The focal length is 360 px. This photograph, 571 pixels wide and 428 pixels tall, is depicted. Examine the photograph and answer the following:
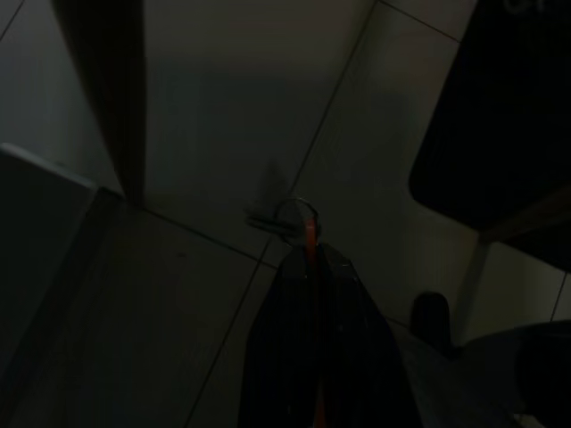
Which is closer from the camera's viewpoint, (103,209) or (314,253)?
(314,253)

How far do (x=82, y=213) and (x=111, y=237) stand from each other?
8.9 centimetres

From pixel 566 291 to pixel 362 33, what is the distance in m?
0.673

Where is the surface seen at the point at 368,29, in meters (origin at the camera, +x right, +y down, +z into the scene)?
(0.171, -0.380, 0.727)

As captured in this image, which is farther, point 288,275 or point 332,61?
point 332,61

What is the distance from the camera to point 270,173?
67.0 centimetres

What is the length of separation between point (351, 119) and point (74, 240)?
535 millimetres

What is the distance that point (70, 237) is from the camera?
1.760ft

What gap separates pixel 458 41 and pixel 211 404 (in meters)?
0.868

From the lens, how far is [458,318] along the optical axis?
27.16 inches

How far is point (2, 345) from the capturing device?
1.627 feet

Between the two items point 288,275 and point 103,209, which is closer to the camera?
point 288,275

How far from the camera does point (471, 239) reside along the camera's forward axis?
70.5cm

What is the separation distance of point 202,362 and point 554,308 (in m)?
0.703

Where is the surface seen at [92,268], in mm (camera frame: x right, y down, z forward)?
(-335, 94, 614)

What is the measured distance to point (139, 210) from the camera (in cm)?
63.3

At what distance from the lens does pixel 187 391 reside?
24.27 inches

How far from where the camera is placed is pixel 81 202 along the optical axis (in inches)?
21.08

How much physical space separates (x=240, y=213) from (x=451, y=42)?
57.3 centimetres

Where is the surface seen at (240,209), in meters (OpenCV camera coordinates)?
(-0.083, -0.010, 0.655)

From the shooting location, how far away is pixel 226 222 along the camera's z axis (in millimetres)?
650
